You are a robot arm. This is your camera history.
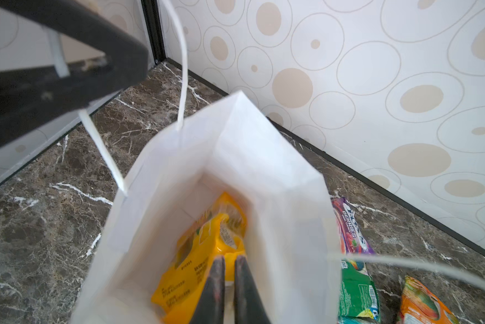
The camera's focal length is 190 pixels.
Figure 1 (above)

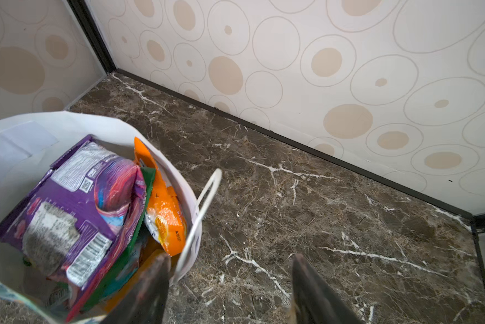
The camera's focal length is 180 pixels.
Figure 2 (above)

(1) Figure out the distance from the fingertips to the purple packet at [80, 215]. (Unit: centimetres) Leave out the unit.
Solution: 15.8
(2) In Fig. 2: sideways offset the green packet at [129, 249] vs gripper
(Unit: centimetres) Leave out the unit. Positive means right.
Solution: -10.1
